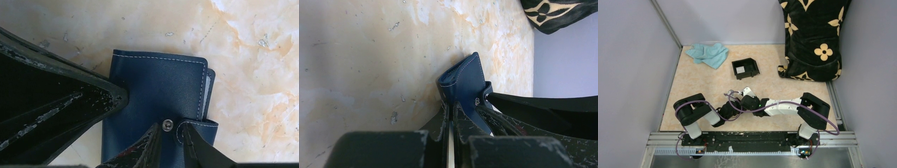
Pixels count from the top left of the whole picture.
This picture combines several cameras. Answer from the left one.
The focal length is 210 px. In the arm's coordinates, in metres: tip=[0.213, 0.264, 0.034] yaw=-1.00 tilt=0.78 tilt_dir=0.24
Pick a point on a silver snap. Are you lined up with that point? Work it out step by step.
Silver snap: at (167, 124)
Going straight down, the gripper lands at: (170, 124)
Offset right in the picture ≈ -0.002 m
Offset up in the picture ≈ 0.001 m
Picture right, in the arm's axes = (cos(yaw), sin(yaw)) = (cos(-1.00), sin(-1.00)) = (0.540, -0.841)
Picture up, in the arm's axes = (-sin(yaw), cos(yaw)) = (0.841, 0.540)
Move = offset right * picture right + offset up * picture up = -0.002 * (0.540, -0.841) + 0.001 * (0.841, 0.540) = (0.000, 0.002) m
Target = tip + move = (0.213, 0.264) + (0.000, 0.002) = (0.213, 0.266) m
Distance to move = sqrt(0.000^2 + 0.002^2) = 0.002 m
Lined up (within 0.02 m)? 0.002 < 0.02, so yes
